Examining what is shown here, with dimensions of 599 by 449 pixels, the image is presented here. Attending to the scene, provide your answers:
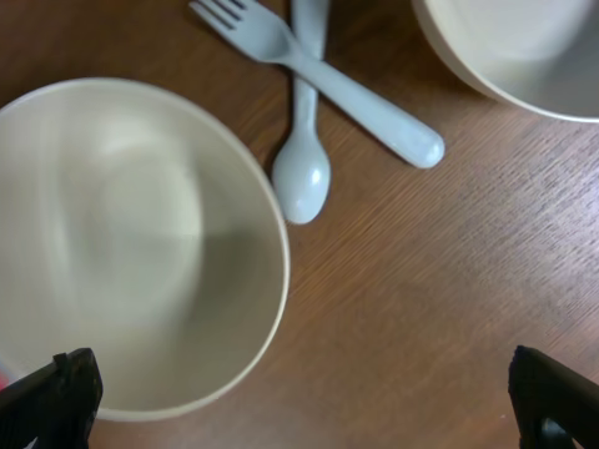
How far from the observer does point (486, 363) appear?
269 millimetres

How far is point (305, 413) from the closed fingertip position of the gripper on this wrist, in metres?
0.209

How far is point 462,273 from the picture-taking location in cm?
25.7

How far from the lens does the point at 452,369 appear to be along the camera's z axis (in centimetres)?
27.1

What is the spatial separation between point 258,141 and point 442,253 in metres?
0.133

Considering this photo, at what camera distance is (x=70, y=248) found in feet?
0.851

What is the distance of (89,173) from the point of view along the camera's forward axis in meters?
0.249

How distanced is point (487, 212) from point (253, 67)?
6.50 inches

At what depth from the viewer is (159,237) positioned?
0.843 ft

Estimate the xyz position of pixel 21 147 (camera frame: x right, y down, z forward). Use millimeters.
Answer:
(-145, -40, 208)

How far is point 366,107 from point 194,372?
182 mm

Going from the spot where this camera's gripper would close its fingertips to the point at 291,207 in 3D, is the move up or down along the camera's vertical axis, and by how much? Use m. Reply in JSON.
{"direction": "up", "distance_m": 0.045}

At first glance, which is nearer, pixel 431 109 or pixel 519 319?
pixel 431 109

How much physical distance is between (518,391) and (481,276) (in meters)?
0.181

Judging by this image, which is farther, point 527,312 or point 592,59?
point 527,312

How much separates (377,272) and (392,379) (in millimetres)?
77

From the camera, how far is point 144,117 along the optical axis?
22.4 cm

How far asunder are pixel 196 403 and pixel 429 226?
16.9 cm

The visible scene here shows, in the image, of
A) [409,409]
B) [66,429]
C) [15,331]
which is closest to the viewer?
[66,429]

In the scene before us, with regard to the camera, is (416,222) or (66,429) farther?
(416,222)

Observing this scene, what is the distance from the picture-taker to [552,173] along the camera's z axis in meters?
0.243

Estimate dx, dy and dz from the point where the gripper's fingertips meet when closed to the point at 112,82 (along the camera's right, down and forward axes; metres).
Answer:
(-0.084, -0.100, 0.089)

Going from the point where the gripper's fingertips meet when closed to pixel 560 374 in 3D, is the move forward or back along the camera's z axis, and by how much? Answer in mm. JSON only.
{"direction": "back", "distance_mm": 18}

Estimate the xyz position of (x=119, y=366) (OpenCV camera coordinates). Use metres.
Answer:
(-0.107, 0.084, 0.238)

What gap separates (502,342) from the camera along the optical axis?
26.6 cm

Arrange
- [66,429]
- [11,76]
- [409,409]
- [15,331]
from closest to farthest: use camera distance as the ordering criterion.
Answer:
[66,429] < [15,331] < [11,76] < [409,409]

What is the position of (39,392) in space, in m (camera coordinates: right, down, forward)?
(-0.049, 0.032, 0.075)
